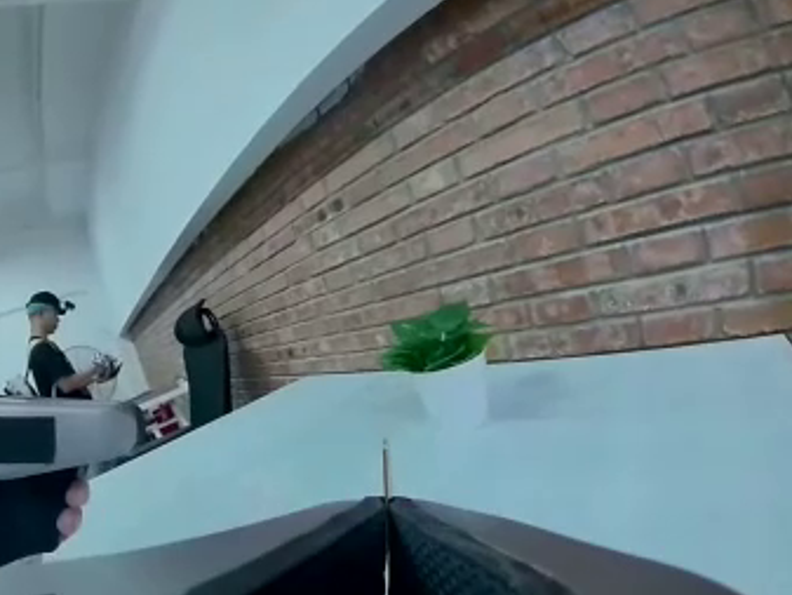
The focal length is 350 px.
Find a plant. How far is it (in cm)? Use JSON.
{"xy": [445, 339], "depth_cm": 43.7}
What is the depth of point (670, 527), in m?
0.200
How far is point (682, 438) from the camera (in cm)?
28.1
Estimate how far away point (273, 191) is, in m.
0.993
